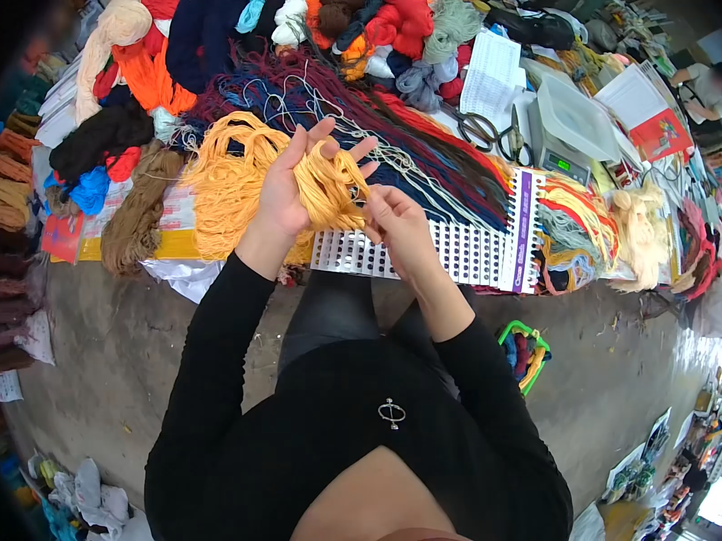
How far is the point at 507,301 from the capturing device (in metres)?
1.196

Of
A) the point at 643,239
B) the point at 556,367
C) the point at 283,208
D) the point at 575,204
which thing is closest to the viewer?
the point at 283,208

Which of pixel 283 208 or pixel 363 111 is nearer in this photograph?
pixel 283 208

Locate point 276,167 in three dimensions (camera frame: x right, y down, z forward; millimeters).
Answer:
(-95, -113, 282)

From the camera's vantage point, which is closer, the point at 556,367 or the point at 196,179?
the point at 196,179

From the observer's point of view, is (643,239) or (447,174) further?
(643,239)

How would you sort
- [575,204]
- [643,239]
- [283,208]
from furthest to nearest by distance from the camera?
[643,239] > [575,204] > [283,208]

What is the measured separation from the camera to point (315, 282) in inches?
24.31

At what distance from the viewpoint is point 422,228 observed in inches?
11.92

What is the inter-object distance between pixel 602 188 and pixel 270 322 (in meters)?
1.363

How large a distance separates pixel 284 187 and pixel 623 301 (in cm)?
238.1

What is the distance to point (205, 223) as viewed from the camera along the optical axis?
1.513ft

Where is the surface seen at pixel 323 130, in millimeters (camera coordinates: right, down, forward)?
(-41, -144, 257)

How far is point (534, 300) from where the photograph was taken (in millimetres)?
1222

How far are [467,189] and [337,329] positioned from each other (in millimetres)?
386

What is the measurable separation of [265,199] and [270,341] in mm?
964

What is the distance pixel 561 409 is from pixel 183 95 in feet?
7.426

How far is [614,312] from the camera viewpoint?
138.4 centimetres

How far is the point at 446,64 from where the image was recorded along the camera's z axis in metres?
0.440

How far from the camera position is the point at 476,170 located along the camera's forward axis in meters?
0.455

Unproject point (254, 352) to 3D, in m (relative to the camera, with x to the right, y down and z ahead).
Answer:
(-0.474, 0.354, 1.116)

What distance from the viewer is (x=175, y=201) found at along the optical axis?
19.72 inches

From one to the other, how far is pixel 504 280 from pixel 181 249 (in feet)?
2.174
